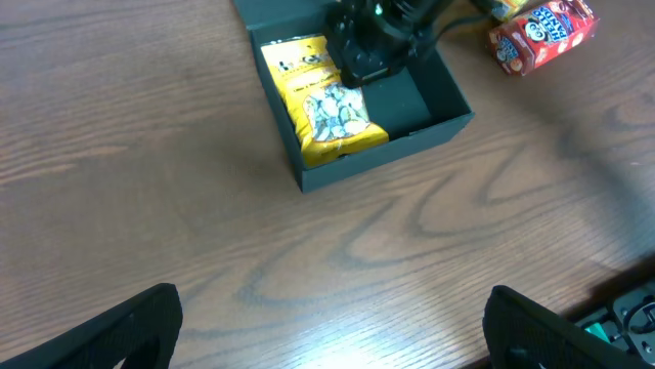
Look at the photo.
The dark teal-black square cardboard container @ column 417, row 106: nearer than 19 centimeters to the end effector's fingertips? no
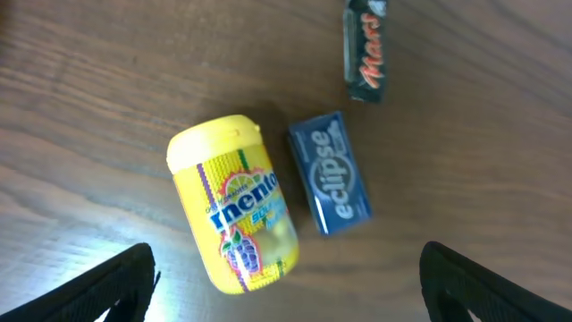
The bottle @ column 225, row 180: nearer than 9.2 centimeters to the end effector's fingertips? yes
